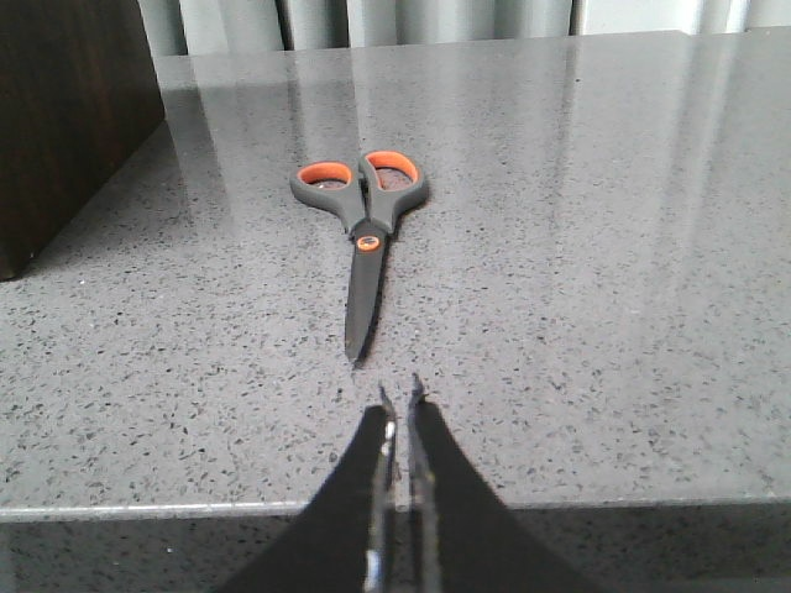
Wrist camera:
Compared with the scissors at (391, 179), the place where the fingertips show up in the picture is lower.
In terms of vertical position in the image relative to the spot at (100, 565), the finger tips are further up.
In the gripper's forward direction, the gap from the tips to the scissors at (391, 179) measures 27.2 cm.
